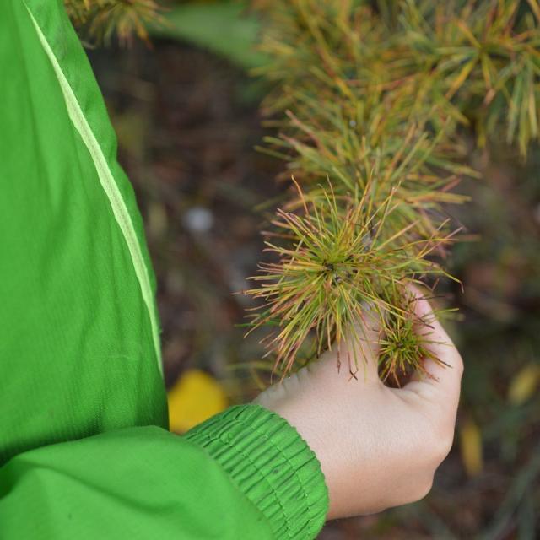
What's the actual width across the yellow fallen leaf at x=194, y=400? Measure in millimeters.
approximately 52 millimeters
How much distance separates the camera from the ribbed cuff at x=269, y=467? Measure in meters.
approximately 0.407 meters
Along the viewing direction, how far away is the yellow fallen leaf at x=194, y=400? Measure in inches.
approximately 30.1 inches
